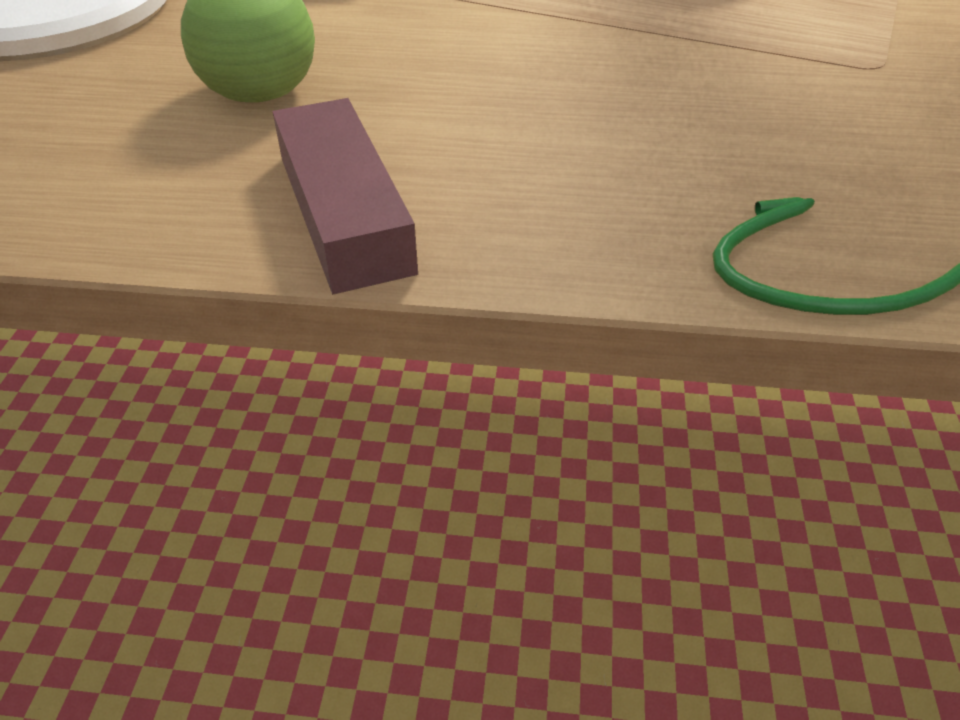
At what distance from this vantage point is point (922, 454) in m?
1.083

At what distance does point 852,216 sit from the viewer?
1.165ft

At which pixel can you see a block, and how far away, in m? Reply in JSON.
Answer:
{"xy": [346, 196], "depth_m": 0.324}

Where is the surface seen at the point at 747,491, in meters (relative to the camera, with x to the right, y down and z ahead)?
(0.331, 0.163, 1.043)

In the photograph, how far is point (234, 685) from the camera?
87.2 centimetres

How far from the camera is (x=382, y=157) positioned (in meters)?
0.389

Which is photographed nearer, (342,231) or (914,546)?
(342,231)

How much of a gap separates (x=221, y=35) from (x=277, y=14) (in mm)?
27

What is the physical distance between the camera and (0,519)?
101.8cm

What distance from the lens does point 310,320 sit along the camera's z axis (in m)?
0.325

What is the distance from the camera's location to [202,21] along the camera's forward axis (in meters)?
0.385

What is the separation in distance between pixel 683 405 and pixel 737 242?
0.833m

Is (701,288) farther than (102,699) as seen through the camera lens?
No

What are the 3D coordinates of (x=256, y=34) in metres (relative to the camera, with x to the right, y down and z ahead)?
(-0.102, -0.149, 0.385)

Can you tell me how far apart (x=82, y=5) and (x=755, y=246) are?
15.24 inches

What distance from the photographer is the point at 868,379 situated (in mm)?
314

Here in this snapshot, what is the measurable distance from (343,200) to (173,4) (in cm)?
28.1

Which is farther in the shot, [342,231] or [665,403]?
[665,403]
